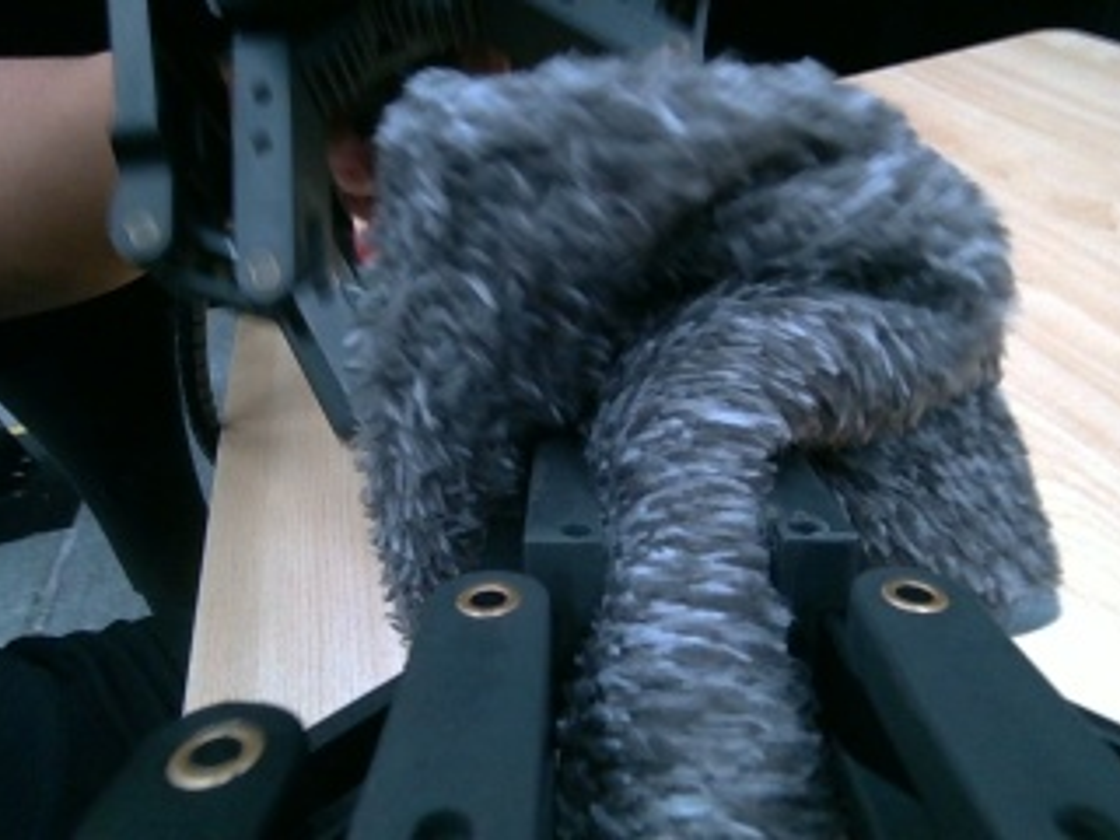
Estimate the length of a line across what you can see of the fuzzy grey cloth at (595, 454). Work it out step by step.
Physical span ≈ 8.0 cm
Endpoints: (366, 470), (1012, 426)
Apparent span = √((1012 - 366)² + (470 - 426)²) = 647 px
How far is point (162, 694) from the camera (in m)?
0.293
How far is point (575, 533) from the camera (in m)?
0.075
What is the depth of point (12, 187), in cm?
25.8
